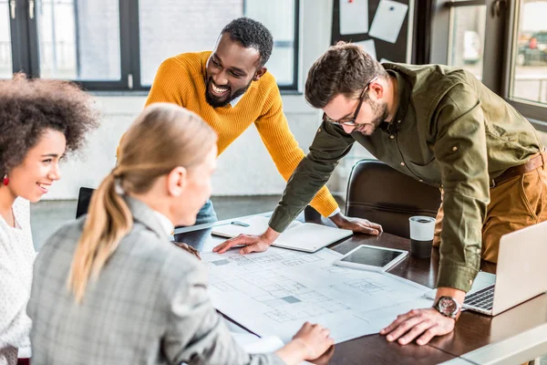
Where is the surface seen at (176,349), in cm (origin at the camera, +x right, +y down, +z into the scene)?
(-15, 26, 103)

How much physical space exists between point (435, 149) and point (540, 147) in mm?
507

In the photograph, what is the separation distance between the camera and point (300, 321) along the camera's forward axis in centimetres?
150

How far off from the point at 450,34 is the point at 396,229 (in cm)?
235

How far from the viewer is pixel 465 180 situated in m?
1.57

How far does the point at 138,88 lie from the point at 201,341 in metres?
4.60

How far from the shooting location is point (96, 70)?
5441 mm

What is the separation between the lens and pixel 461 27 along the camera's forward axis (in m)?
4.41

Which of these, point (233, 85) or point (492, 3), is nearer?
point (233, 85)

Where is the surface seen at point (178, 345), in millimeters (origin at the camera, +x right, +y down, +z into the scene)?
(-147, 251, 1025)

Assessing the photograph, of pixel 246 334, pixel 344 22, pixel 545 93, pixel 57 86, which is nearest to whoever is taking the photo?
pixel 246 334

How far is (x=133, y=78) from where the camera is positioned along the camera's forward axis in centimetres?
540

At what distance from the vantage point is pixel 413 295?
1660mm

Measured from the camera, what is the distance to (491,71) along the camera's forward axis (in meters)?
3.85

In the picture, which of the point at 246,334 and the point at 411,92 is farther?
the point at 411,92

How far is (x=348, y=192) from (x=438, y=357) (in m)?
1.34

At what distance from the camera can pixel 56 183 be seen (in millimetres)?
5398

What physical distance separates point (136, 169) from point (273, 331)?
1.81 feet

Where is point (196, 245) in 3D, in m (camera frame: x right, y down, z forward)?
(-0.24, 0.20, 2.08)

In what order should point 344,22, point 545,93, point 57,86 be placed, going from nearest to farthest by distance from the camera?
point 57,86 → point 545,93 → point 344,22

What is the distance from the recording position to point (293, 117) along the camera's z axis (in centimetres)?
545

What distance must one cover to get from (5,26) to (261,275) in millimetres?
4331

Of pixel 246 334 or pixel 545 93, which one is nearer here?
pixel 246 334
